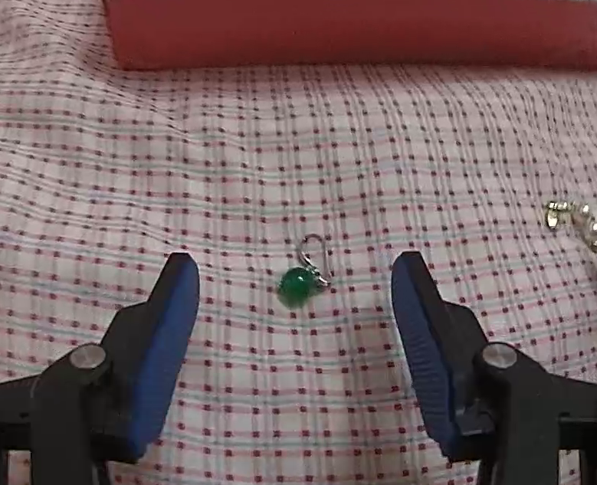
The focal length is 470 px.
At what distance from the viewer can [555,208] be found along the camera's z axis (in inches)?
6.19

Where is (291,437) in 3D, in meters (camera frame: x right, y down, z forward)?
(-0.002, 0.052, 0.117)

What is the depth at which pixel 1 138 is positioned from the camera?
141mm

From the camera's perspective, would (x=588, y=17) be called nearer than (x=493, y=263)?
No

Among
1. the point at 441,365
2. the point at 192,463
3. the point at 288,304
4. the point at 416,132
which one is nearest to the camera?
the point at 441,365

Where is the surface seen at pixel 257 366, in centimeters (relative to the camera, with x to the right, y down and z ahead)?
(-1.1, 3.4, 12.6)

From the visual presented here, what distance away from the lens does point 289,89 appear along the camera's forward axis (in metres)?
0.169

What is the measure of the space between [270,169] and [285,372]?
2.60 inches

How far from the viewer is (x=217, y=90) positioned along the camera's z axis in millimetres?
168

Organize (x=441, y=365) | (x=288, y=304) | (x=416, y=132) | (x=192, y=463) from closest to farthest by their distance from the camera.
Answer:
(x=441, y=365)
(x=192, y=463)
(x=288, y=304)
(x=416, y=132)

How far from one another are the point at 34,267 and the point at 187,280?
53 millimetres

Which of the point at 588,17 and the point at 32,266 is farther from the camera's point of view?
the point at 588,17

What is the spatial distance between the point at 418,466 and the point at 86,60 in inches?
7.19

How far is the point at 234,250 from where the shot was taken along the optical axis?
14.1 centimetres

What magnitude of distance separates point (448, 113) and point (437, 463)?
0.121m

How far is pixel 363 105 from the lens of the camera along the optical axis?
16.5 cm

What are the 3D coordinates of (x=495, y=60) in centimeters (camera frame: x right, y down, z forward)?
(8.8, -7.7, 18.4)

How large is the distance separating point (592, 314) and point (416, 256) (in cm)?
7.8

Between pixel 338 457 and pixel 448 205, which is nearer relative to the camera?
pixel 338 457

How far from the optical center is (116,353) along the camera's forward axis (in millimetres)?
82

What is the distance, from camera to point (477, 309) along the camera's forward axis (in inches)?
5.37

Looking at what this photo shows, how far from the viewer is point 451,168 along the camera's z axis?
0.157 meters

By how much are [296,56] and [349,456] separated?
14.1 centimetres
